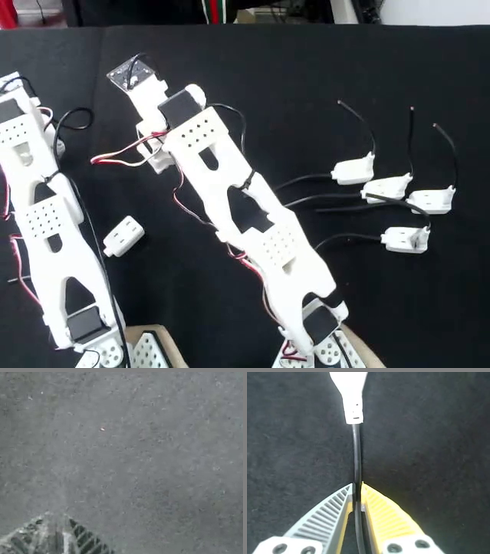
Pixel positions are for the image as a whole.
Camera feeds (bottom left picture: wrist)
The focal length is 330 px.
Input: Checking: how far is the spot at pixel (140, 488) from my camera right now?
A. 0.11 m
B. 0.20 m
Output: B.
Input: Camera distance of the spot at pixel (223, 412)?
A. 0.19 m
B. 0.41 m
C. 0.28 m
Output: A.
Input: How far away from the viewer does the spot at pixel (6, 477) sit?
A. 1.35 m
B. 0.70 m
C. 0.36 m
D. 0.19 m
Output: D.
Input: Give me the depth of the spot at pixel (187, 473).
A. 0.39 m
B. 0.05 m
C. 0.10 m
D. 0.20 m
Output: D.
